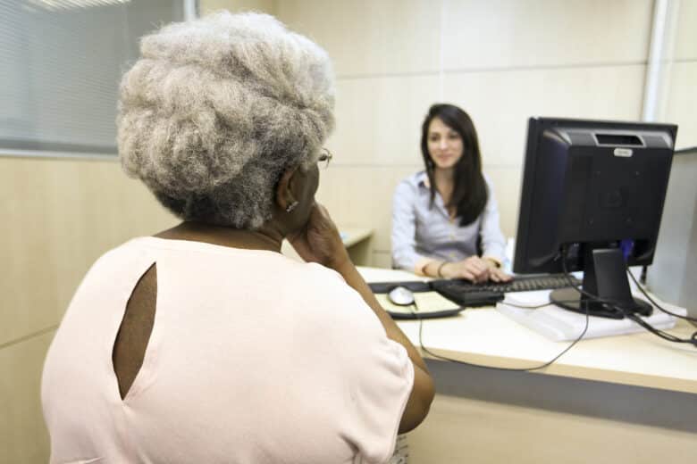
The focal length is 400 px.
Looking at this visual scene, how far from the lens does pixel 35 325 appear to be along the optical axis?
1.21m

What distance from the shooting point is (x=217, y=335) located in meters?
0.49

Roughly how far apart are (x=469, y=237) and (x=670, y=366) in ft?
4.81

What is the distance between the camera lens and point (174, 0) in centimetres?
190

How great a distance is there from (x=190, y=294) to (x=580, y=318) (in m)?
0.95

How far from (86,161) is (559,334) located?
60.9 inches

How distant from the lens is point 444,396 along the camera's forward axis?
3.47 feet

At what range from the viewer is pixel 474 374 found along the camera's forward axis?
3.34 ft

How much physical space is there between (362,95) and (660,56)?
67.4 inches

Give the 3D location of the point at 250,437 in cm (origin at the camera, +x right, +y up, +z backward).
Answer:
(-12, -25, -48)

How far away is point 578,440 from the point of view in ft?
3.19

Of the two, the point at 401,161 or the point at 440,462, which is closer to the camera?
the point at 440,462

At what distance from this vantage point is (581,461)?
0.97 metres

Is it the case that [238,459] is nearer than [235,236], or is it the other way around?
[238,459]

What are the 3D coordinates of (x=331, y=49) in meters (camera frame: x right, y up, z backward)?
(-0.12, 1.27, -2.79)

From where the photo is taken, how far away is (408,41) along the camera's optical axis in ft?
8.59

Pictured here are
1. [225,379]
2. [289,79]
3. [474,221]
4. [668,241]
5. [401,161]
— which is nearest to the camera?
[225,379]

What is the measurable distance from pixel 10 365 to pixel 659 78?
311 cm

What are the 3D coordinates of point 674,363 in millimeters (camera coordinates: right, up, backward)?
(691, -280, -850)

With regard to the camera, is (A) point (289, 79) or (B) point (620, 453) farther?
(B) point (620, 453)

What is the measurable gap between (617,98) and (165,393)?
2.80 metres

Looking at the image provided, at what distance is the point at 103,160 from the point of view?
4.78ft

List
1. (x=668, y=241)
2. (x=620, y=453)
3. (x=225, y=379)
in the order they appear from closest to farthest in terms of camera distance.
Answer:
(x=225, y=379)
(x=620, y=453)
(x=668, y=241)
